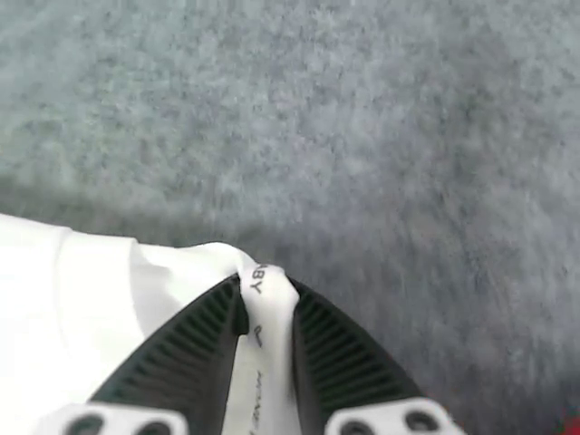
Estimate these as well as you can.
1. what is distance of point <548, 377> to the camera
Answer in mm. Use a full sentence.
Relative to the camera, point <548, 377> sits at a depth of 153 millimetres.
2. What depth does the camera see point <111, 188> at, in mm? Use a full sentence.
The camera is separated from point <111, 188> by 137 millimetres.
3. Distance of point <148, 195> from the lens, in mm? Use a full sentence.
Measured from the camera, point <148, 195> is 138 millimetres away.
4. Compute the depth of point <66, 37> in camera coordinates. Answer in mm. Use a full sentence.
The camera sees point <66, 37> at a depth of 140 millimetres.
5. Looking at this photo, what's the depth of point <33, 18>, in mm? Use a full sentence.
In camera coordinates, point <33, 18> has a depth of 139 millimetres.
